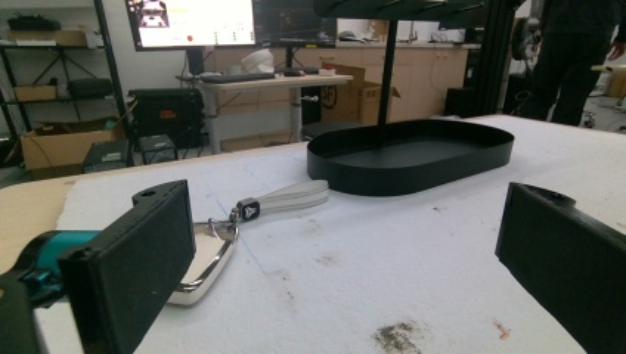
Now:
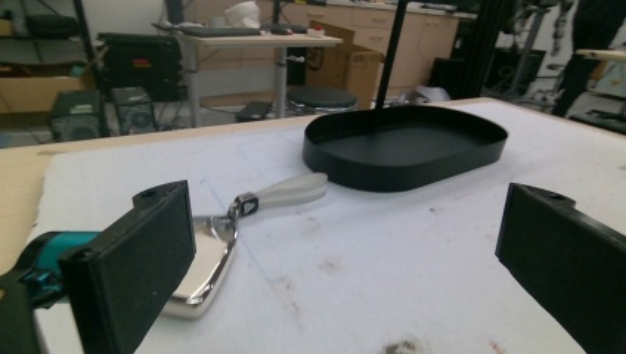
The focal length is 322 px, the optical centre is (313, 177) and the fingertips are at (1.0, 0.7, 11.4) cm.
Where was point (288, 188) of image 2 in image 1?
[289, 193]
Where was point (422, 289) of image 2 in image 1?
[422, 277]
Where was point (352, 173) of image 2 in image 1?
[353, 179]
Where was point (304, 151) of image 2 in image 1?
[308, 164]
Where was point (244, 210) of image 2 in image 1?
[246, 214]
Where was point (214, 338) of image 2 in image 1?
[208, 323]
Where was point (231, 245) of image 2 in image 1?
[229, 242]
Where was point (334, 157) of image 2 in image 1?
[335, 164]
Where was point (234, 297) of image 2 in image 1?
[230, 288]
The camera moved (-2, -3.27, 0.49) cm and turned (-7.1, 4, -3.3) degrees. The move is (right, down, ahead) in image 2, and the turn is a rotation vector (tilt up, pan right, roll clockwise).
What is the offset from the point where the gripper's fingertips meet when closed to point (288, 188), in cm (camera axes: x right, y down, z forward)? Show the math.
In image 1: (289, 193)
Lens distortion: small
Corrected for the turn = (289, 193) rotated by (7.1, -4, 3.3) degrees = (266, 151)
Shift in y = 151 - 188 = -37 px
Pixels from centre = 151 - 177 = -26 px
Depth = (focal length * move down - pixels from centre * move ahead) / shift = (322 * (-3.27) - (-26) * 0.49) / (-37) = (-1052.94 - (-12.74)) / (-37) = -1040.2 / (-37) = 28.1 cm
Right of the camera = (x - centre x) * depth / focal length = (288 - 313) * 28.1 / 322 = -2.2 cm
Down from the camera = (y - centre y) * depth / focal length = (188 - 177) * 28.1 / 322 = 1.0 cm
From the fingertips = (right, down, depth) - fingertips = (-2.2, 1.0, 28.1) - (1.0, 0.7, 11.4) = (-3.2, 0.3, 16.7) cm
Is that point where the fingertips would close? no
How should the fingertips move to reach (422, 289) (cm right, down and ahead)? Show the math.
In image 1: (422, 277)
Lens distortion: small
Corrected for the turn = (422, 277) rotated by (7.1, -4, 3.3) degrees = (390, 238)
Shift in y = 238 - 289 = -51 px
Pixels from centre = 238 - 177 = 61 px
Depth = (focal length * move down - pixels from centre * move ahead) / shift = (322 * (-3.27) - 61 * 0.49) / (-51) = (-1052.94 - 29.89) / (-51) = -1082.83 / (-51) = 21.2 cm
Right of the camera ~ 7.3 cm
Down from the camera ~ 7.5 cm
From the fingertips = (right, down, depth) - fingertips = (7.3, 7.5, 21.2) - (1.0, 0.7, 11.4) = (6.3, 6.8, 9.8) cm
Is that point where the fingertips would close? no
